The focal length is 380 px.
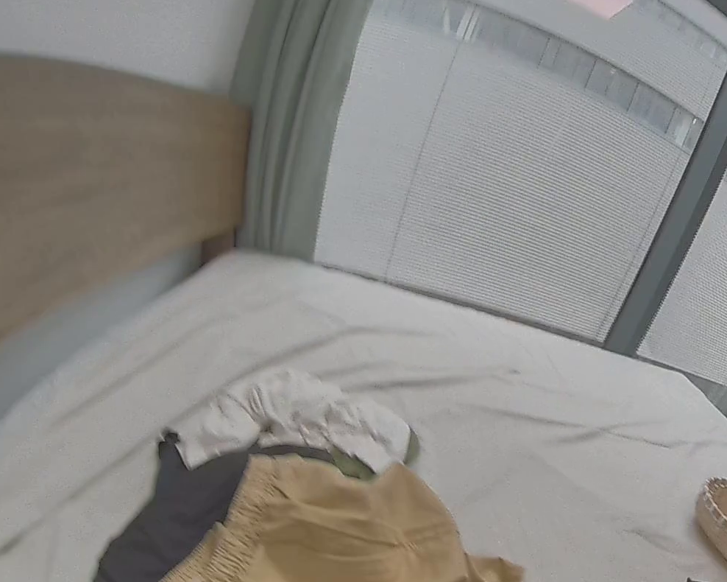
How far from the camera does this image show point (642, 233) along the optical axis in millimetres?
1334

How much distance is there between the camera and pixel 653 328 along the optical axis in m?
1.314

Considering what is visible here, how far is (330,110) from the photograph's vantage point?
1.246 metres

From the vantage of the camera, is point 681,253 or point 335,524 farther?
point 681,253

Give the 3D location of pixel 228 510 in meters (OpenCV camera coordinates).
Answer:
(-0.160, 0.220, 0.375)

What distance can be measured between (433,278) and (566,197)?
61.1 cm

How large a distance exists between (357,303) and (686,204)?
134.0 centimetres

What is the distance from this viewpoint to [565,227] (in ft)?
4.536

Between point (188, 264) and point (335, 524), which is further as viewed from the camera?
point (188, 264)

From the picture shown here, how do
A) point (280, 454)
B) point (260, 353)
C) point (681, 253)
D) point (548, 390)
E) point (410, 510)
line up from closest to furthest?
point (410, 510), point (280, 454), point (260, 353), point (548, 390), point (681, 253)

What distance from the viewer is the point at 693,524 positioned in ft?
1.429

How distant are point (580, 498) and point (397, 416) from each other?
1.164 feet

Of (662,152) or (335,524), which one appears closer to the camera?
(335,524)

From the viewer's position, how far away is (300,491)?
1.080 ft

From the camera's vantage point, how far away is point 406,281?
4.939 feet

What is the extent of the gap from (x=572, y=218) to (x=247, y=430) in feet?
4.523

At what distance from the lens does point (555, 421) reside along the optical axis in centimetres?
71.9

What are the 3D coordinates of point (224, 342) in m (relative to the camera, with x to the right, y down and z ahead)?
(-0.280, 0.093, 0.785)

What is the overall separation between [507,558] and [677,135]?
5.536ft

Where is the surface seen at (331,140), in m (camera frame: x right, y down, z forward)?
(-0.120, -0.493, 1.309)

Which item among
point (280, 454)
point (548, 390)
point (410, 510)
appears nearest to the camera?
point (410, 510)

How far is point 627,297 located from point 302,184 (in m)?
1.370

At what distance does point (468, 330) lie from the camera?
45.33 inches
